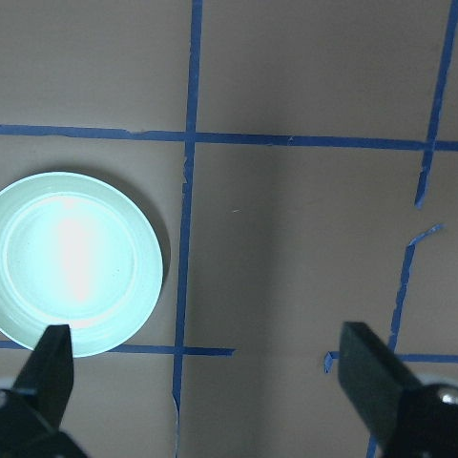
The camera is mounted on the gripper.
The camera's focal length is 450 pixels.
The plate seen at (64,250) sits 331 millimetres from the gripper's fingertips.
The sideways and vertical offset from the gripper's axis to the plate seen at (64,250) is 131 millimetres to the left and 49 millimetres down.
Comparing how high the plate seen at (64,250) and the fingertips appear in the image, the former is higher.
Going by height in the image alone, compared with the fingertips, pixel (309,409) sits lower.
